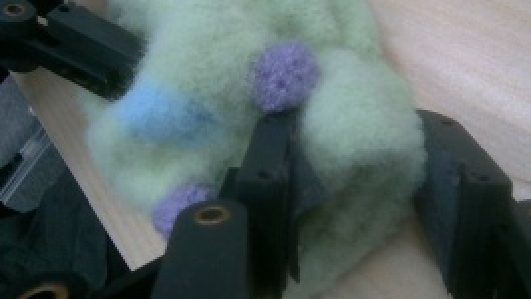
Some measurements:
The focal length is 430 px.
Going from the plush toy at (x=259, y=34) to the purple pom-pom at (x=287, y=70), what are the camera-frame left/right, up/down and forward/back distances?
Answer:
Right by 0.6 centimetres; down by 0.8 centimetres; back by 0.4 centimetres.
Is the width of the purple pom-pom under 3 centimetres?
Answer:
Yes.
